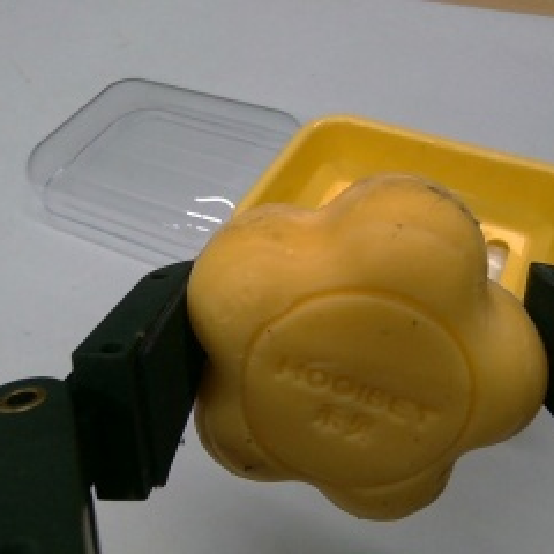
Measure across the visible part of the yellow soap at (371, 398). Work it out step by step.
Real size ≈ 5.1 cm
Endpoints: (324, 206), (401, 516)
Size in the image = √((401 − 324)² + (516 − 206)²) = 319 px
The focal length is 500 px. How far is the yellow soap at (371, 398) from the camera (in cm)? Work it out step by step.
Distance = focal length × real size ÷ size in the image = 500 × 5.1 ÷ 319 = 8.0 cm
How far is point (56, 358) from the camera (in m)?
0.21
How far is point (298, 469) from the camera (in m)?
0.08
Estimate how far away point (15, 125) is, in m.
0.31
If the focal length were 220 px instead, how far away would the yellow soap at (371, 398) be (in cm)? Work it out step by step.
Distance = focal length × real size ÷ size in the image = 220 × 5.1 ÷ 319 = 3.5 cm
